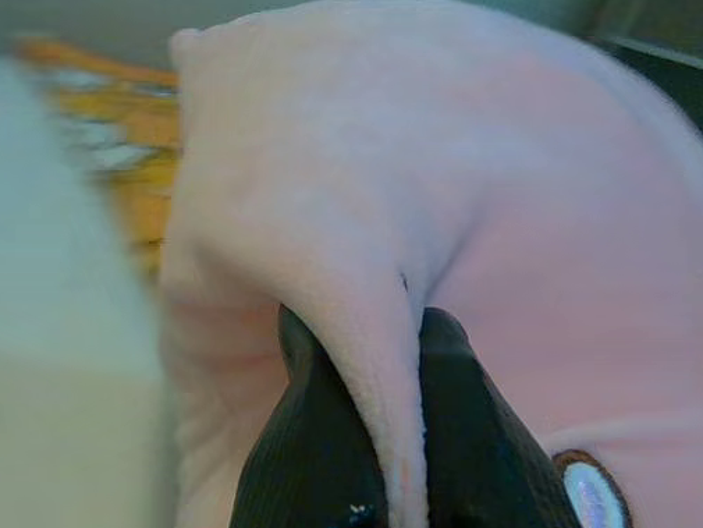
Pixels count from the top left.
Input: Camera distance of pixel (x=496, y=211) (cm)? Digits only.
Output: 12.9
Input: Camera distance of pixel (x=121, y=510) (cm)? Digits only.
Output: 30.1
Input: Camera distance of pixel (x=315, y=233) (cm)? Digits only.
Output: 8.1
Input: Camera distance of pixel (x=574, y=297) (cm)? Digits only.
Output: 13.0
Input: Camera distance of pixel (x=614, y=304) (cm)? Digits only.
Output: 13.5
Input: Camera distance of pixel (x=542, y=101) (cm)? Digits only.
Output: 17.5
